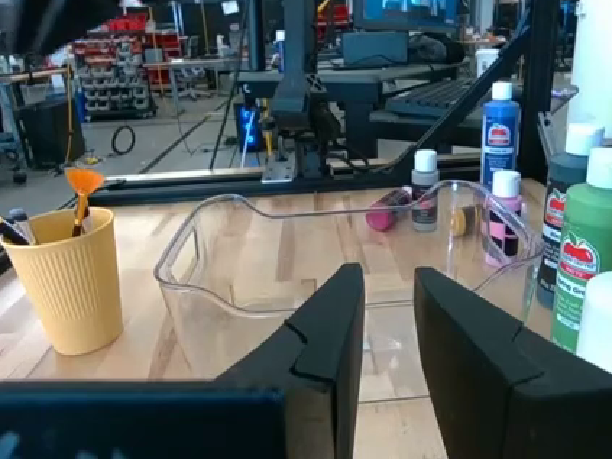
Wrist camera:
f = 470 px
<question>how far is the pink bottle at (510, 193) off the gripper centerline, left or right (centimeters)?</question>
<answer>16.4 centimeters to the right</answer>
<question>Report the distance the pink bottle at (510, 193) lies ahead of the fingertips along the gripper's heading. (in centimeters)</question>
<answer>about 37.6 centimeters</answer>
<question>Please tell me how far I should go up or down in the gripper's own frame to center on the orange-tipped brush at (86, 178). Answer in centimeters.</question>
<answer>5.5 centimeters down</answer>
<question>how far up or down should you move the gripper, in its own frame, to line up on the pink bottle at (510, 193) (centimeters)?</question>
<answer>10.5 centimeters down</answer>
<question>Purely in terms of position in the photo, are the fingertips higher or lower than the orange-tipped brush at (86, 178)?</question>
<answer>lower</answer>
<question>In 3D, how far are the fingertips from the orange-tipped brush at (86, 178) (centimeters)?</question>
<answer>about 34.6 centimeters</answer>
